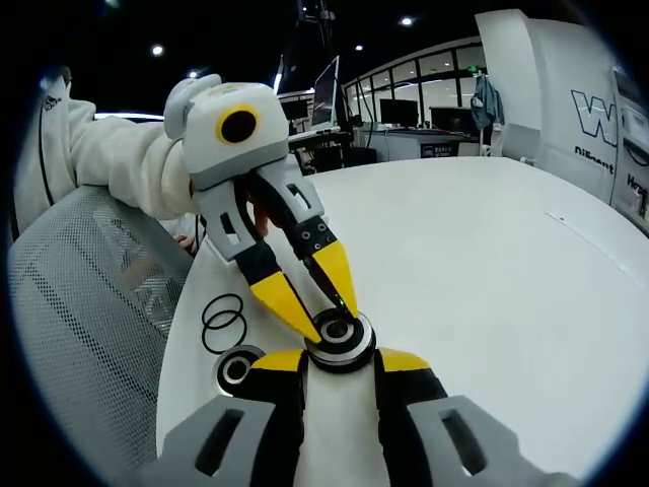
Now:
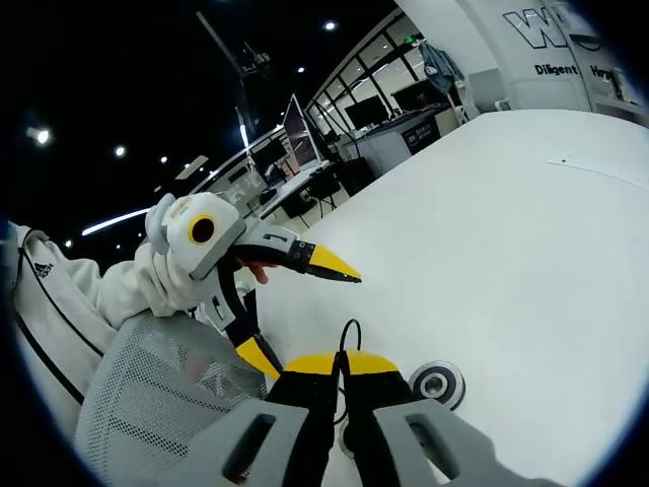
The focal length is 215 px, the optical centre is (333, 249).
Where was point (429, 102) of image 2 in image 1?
[460, 129]
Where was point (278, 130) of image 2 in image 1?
[309, 93]
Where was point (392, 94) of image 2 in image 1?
[431, 108]
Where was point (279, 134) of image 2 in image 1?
[308, 97]
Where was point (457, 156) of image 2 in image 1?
[461, 174]
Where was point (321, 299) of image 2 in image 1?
[271, 235]
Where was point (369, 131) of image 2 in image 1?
[392, 129]
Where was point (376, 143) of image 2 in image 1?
[393, 142]
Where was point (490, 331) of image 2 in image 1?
[425, 320]
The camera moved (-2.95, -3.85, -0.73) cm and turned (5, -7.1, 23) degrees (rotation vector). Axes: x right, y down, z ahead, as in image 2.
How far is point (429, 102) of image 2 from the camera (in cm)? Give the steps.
In image 1: (460, 129)
Lens distortion: too large to triangulate
Depth by eye ~ 160.9 cm
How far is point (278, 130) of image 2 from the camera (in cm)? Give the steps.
In image 1: (309, 93)
Lens distortion: too large to triangulate
Depth by eye ~ 429.7 cm
